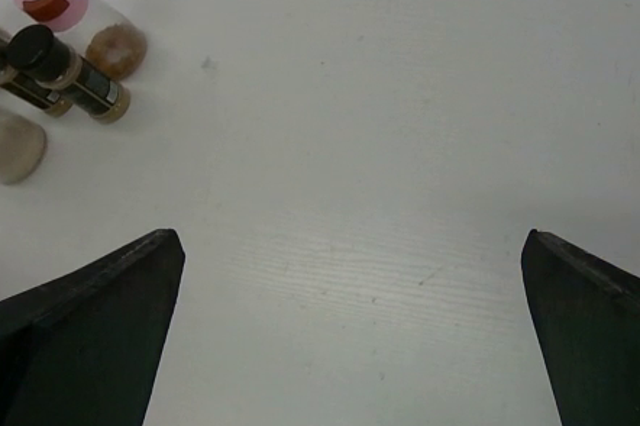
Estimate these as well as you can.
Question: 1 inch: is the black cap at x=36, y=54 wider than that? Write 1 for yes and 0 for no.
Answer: 1

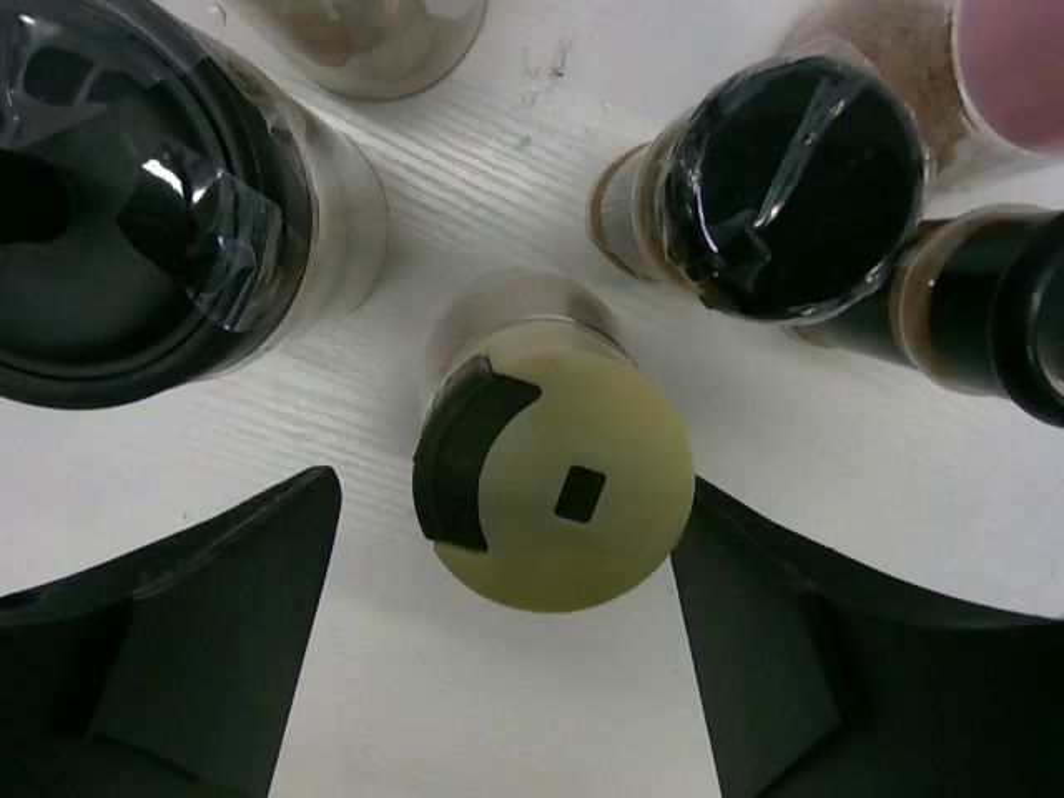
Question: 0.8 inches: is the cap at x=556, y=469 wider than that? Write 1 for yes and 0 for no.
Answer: 1

